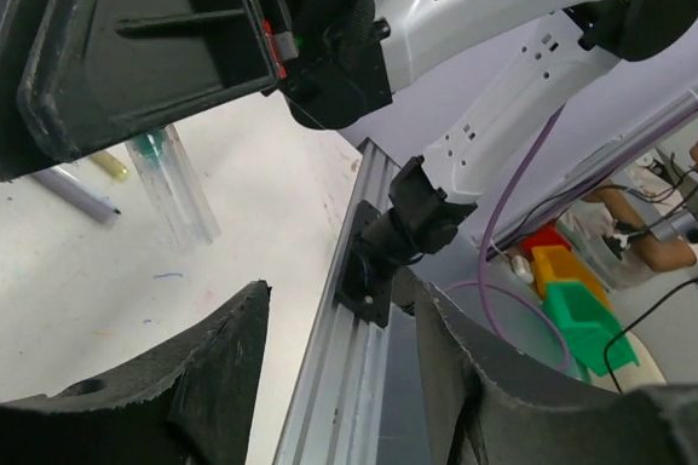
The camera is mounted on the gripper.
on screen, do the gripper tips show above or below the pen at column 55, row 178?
below

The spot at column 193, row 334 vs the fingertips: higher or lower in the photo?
lower

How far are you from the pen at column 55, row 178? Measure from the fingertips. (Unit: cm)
29.8 centimetres

